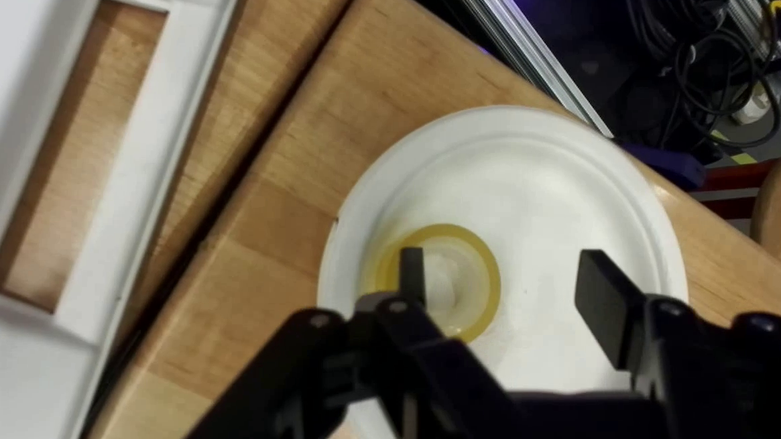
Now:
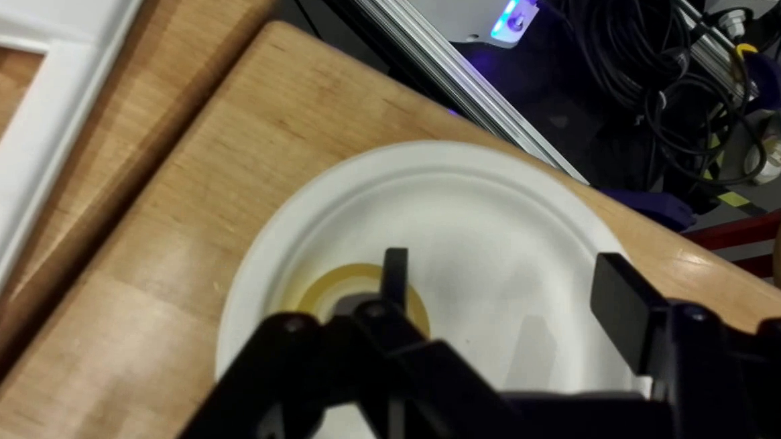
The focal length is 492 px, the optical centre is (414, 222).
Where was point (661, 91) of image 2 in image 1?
[693, 45]
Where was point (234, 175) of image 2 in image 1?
[342, 147]
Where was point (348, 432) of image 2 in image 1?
hidden
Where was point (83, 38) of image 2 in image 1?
[207, 1]
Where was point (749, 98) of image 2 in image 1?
[772, 57]
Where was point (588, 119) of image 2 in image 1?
[617, 67]
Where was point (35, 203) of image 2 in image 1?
[170, 172]
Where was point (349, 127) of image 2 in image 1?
[446, 101]
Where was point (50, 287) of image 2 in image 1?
[180, 248]
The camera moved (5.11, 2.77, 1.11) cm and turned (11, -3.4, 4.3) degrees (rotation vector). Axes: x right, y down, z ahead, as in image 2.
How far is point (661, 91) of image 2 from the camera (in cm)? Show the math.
In image 1: (693, 45)
Lens distortion: small
Corrected for the turn = (693, 45) rotated by (-11, 3.4, -4.3) degrees = (706, 121)
Disparity in x = 706 - 661 = 45 px
Pixels from centre = 706 - 414 = 292 px
Depth = (focal length * move right - pixels from centre * move ahead) / disparity = (492 * 5.11 - 292 * 1.11) / 45 = (2514.12 - 324.12) / 45 = 2190 / 45 = 48.7 cm
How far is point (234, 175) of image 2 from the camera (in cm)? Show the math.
In image 1: (342, 147)
Lens distortion: small
Corrected for the turn = (342, 147) rotated by (-11, 3.4, -4.3) degrees = (370, 247)
Disparity in x = 370 - 234 = 136 px
Pixels from centre = 370 - 414 = -44 px
Depth = (focal length * move right - pixels from centre * move ahead) / disparity = (492 * 5.11 - (-44) * 1.11) / 136 = (2514.12 - (-48.84)) / 136 = 2562.96 / 136 = 18.8 cm
